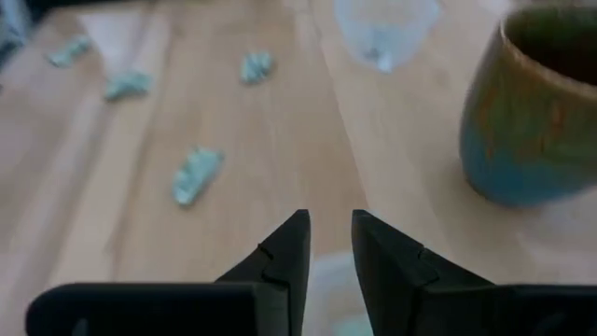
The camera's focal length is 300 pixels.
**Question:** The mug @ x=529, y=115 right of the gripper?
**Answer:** yes

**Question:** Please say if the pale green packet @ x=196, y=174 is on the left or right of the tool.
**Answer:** left

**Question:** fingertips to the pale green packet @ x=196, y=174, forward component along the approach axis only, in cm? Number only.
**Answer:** 14.1

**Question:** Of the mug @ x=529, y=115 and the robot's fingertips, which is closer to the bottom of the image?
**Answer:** the robot's fingertips

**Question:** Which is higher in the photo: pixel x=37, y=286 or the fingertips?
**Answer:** the fingertips

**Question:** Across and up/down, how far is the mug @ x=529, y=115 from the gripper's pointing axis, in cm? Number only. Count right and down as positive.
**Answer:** [10.6, -2.8]

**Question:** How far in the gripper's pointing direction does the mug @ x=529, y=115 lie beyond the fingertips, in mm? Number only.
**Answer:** 58

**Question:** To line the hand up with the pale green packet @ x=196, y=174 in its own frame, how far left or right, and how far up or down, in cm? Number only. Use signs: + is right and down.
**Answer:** [-9.8, 3.7]

